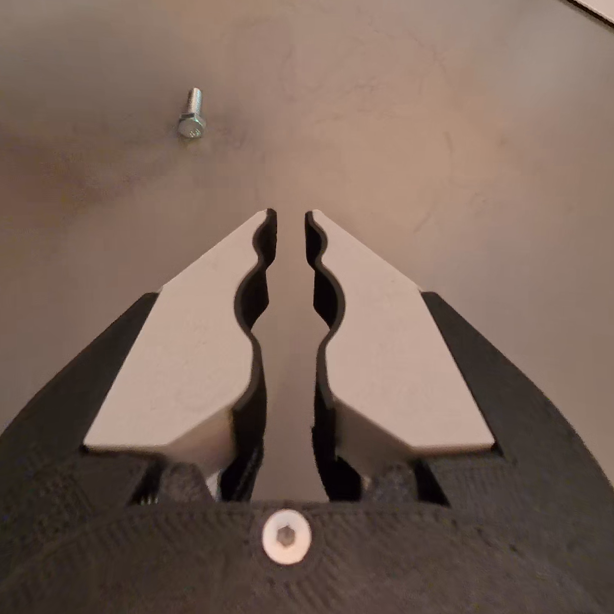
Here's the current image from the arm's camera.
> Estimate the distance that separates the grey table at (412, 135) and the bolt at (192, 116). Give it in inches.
about 5.7 inches
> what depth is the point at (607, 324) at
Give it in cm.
about 21.9 centimetres
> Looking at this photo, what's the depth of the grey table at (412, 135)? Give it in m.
about 0.257 metres
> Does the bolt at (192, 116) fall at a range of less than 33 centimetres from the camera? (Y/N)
Y
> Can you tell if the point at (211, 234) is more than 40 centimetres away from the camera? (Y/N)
N
